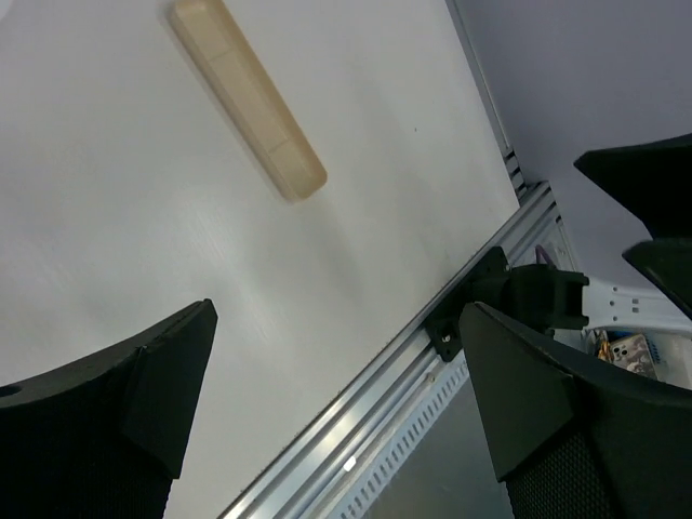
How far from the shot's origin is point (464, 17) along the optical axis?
0.677 metres

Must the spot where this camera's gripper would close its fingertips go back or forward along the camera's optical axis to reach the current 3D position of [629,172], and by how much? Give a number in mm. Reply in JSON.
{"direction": "forward", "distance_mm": 132}

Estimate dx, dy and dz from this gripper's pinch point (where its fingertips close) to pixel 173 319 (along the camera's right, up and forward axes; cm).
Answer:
(-4.8, 0.1, -2.5)

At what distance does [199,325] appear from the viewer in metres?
0.133

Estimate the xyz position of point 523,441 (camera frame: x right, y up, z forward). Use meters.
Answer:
(0.042, -0.043, 0.101)

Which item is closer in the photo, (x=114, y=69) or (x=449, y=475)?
(x=114, y=69)

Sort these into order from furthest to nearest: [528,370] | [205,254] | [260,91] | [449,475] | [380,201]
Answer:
[449,475] → [380,201] → [260,91] → [205,254] → [528,370]

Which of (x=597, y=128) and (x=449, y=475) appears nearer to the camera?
(x=449, y=475)

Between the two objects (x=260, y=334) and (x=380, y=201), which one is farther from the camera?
(x=380, y=201)

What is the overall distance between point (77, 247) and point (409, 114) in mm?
409

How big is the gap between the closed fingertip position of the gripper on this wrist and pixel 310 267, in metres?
0.297

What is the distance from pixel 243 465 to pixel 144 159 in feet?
0.929

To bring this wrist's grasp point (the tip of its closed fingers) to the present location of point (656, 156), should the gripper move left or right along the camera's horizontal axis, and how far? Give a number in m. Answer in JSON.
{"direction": "right", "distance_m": 0.204}

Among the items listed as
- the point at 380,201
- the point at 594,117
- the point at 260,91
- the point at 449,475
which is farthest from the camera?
the point at 594,117

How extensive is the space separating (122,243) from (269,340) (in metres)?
0.156

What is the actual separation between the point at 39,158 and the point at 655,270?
399mm

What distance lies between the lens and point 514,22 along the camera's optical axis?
0.661 m

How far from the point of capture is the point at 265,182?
415 millimetres

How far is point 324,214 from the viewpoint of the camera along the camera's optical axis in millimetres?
458

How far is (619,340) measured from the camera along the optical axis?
2.863 ft

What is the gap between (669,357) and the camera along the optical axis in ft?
2.880

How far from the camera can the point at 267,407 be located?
0.405 metres

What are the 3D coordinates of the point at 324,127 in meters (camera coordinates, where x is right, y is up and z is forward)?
(-0.024, 0.148, 0.465)

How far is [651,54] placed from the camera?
0.571m

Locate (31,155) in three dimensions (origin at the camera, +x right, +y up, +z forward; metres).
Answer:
(-0.227, 0.077, 0.302)

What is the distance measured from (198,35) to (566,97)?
56.8 centimetres
